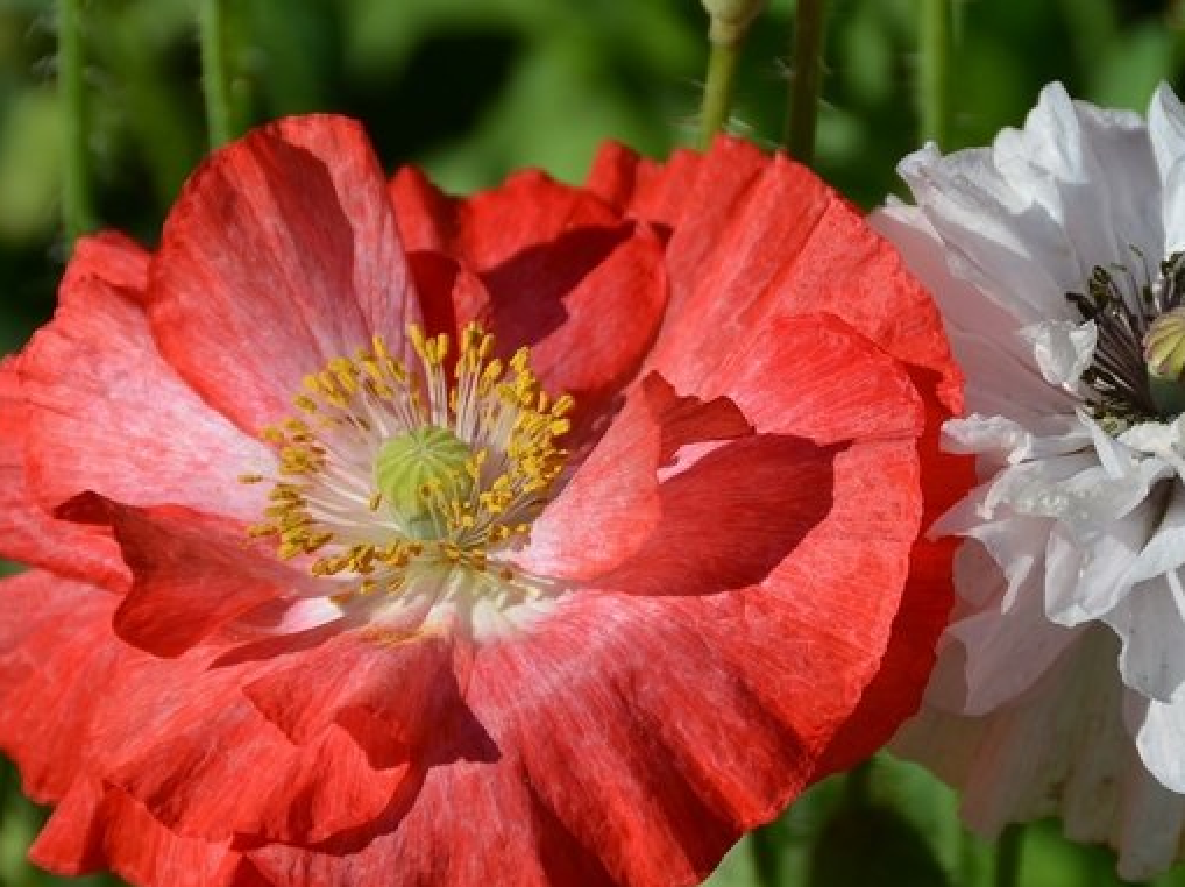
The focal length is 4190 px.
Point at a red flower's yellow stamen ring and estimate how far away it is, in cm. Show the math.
Pixel: (415, 462)
Opposite edges: (250, 529), (571, 401)
Apparent size = √((571 − 250)² + (529 − 401)²) = 346 px
Actual size ≈ 2.7 cm
Depth = focal length × actual size / apparent size = 4190 × 2.7 / 346 = 32.7 cm
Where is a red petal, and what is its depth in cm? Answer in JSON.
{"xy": [152, 722], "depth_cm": 29.7}
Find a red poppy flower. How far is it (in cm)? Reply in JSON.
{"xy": [452, 550], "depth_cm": 31.5}
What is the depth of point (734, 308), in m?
0.31
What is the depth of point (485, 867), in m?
0.28
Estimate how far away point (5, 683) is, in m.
0.32
